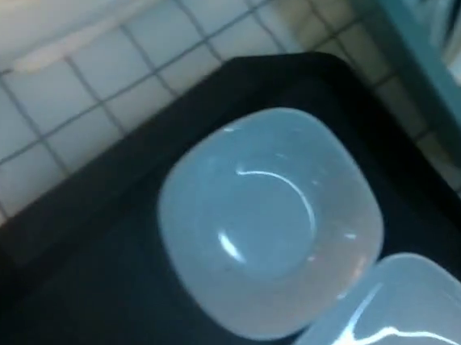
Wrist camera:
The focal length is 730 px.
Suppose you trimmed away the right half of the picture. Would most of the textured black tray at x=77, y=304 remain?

yes

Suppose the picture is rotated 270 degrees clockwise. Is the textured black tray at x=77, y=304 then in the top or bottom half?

bottom

